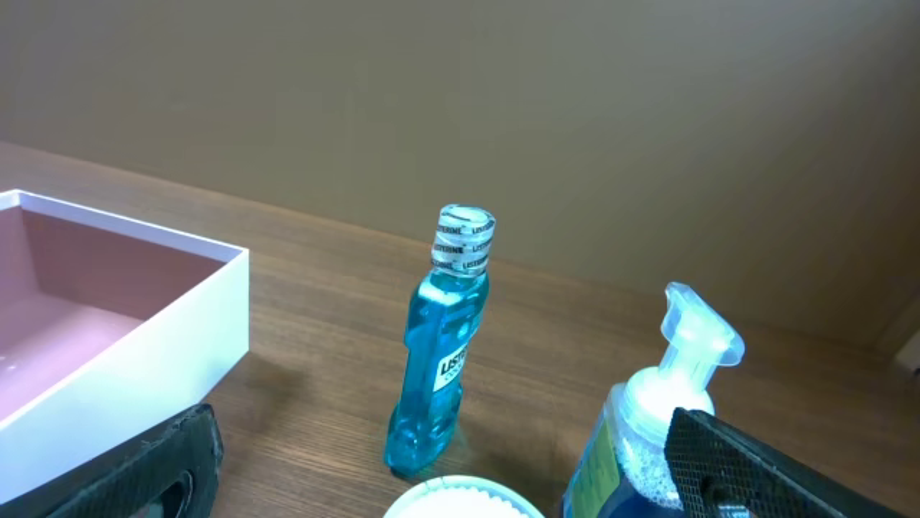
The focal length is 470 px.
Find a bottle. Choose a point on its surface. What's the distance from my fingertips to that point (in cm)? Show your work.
Where the fingertips would meet: pixel (454, 429), depth ≈ 9.5 cm
Bottle: pixel (452, 292), depth ≈ 25.1 cm
Ahead = object depth - fingertip depth = 25.1 - 9.5 = 15.6 cm
Right of the fingertips ≈ -0.2 cm
Down from the fingertips ≈ -1.6 cm
Total distance = √(ahead² + right² + down²) = √(15.6² + (-0.2)² + (-1.6)²) = 15.7 cm
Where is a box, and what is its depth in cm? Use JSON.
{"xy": [125, 289], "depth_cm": 36.9}
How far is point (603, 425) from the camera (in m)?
0.253
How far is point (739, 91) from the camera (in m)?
0.508
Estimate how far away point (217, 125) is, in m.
0.614
